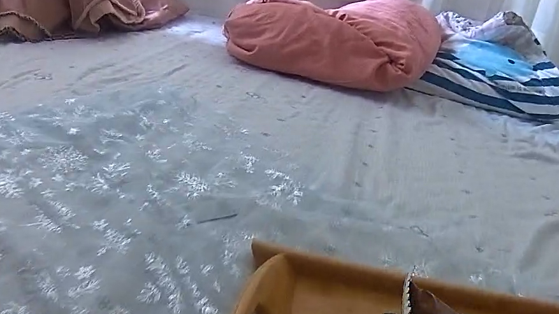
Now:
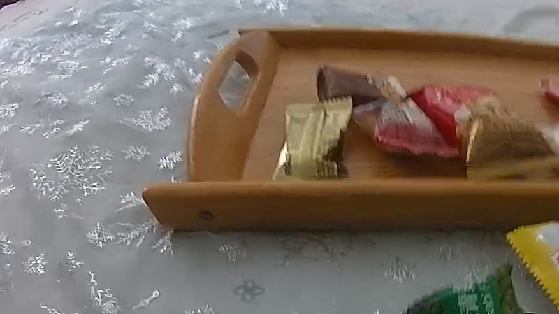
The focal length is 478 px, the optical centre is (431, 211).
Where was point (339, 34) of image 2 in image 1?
[359, 270]
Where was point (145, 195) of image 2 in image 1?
out of view
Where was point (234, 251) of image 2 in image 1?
out of view
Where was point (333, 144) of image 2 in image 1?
out of view
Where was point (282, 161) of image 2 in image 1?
out of view
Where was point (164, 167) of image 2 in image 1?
out of view
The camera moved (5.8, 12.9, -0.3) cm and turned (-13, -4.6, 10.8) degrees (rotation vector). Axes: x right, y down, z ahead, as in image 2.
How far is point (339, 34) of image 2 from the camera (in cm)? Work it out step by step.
Same point in image 1: (359, 270)
Lens distortion: too large to triangulate
Depth by eye ≈ 41.0 cm
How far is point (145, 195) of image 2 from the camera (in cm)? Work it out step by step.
Same point in image 1: out of view, so can't triangulate
Depth by eye ≈ 20.0 cm
